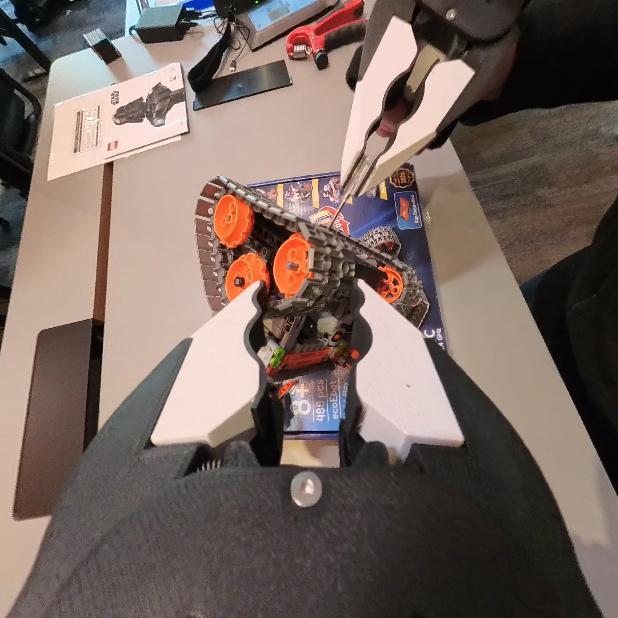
Comparing the point at <486, 141> and the dark panel at <57, 418>, the smaller distance from the camera belongs to the dark panel at <57, 418>.
Relative to the blue cardboard box at <414, 240>, the white instruction booklet at <117, 120> is further back by 22.1cm.
Seen from the camera, the black plate at <244, 85> lies at a depth of 50.0cm.
The point at <156, 197> sits deeper in the scene than the brick-built tracked vehicle at <234, 220>, by 27.4cm.
From the look of it, the point at <314, 136> is 44.1cm from the camera.
